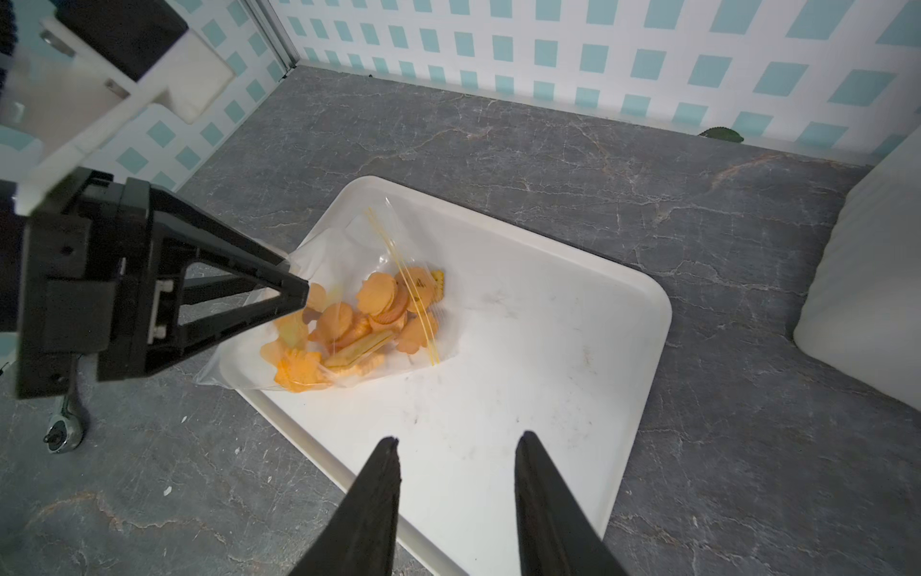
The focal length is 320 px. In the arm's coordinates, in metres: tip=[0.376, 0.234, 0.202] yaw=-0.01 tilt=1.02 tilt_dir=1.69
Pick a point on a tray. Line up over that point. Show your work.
Tray: pixel (561, 318)
Where the gripper would land: (501, 479)
Gap right in the picture ≈ 0.064 m
Gap up in the picture ≈ 0.120 m
Picture right, in the arm's axes = (cos(yaw), sin(yaw)) = (cos(-0.01), sin(-0.01)) = (1.000, -0.010)
Picture up, in the arm's axes = (-sin(yaw), cos(yaw)) = (0.010, 1.000)
Move = gap right × picture right + gap up × picture up = 0.064 × (1.000, -0.010) + 0.120 × (0.010, 1.000) = (0.065, 0.119) m
New position = tip + move = (0.376, 0.234) + (0.065, 0.119) = (0.441, 0.353) m
Distance to move = √(0.065² + 0.119²) = 0.136 m
Lined up to begin with (within 0.02 m)? 0.136 ≥ 0.02, so no
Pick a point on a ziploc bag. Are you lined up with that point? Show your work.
Ziploc bag: pixel (366, 330)
Where the gripper would land: (501, 479)
Gap right in the picture ≈ -0.116 m
Gap up in the picture ≈ 0.110 m
Picture right, in the arm's axes = (cos(yaw), sin(yaw)) = (cos(-0.01), sin(-0.01)) = (1.000, -0.010)
Picture up, in the arm's axes = (-sin(yaw), cos(yaw)) = (0.010, 1.000)
Move = gap right × picture right + gap up × picture up = -0.116 × (1.000, -0.010) + 0.110 × (0.010, 1.000) = (-0.115, 0.111) m
New position = tip + move = (0.376, 0.234) + (-0.115, 0.111) = (0.261, 0.345) m
Distance to move = √((-0.115)² + 0.111²) = 0.160 m
Lined up (within 0.02 m)? 0.160 ≥ 0.02, so no
